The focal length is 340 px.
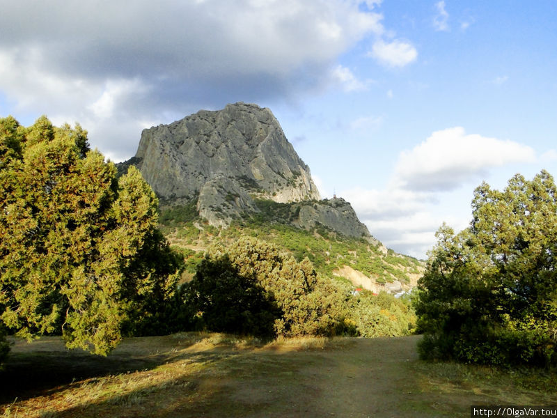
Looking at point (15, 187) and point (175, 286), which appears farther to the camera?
point (175, 286)

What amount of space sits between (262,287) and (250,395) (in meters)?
13.9

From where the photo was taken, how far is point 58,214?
11370 mm

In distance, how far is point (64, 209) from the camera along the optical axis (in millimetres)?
11666

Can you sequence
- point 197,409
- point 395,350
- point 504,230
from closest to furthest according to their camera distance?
point 197,409 < point 504,230 < point 395,350

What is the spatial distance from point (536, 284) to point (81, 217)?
18016 millimetres

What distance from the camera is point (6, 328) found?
432 inches

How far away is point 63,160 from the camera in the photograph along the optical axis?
38.2ft

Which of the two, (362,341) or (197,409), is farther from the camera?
(362,341)

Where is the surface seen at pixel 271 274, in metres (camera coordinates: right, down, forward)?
(-0.56, 5.11, 26.26)

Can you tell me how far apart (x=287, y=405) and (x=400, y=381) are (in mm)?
6214

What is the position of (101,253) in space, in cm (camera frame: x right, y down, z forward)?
(-618, 155, 1182)

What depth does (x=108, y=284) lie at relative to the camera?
11.8 meters

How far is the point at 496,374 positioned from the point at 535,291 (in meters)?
3.96

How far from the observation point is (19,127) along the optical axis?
12898mm

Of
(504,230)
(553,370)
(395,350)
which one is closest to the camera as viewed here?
(553,370)

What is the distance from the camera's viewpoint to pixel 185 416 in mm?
9637

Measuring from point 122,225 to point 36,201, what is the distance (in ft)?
8.99

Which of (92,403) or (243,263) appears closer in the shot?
(92,403)

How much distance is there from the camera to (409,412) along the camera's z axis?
1021 cm

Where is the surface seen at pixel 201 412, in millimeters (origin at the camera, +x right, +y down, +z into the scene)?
(-2291, 6063, 10053)

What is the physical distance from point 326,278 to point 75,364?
20.9 metres

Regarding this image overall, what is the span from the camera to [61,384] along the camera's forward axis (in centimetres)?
1249
